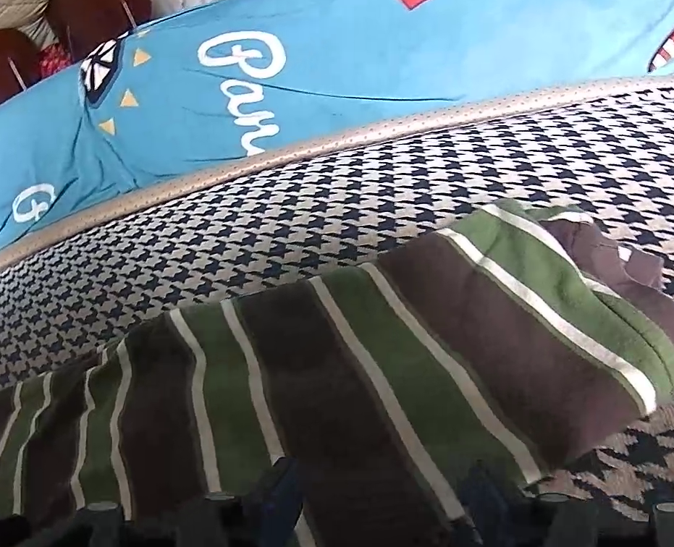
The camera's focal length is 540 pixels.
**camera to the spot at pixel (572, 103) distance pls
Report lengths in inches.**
17.4in

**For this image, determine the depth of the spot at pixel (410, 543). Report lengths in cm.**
16.1cm

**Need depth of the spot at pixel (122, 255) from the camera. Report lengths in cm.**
43.5cm

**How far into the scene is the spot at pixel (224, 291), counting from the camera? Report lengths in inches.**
13.5in

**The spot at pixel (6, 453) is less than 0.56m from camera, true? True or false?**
True

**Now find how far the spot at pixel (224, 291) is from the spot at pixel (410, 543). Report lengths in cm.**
21.9cm

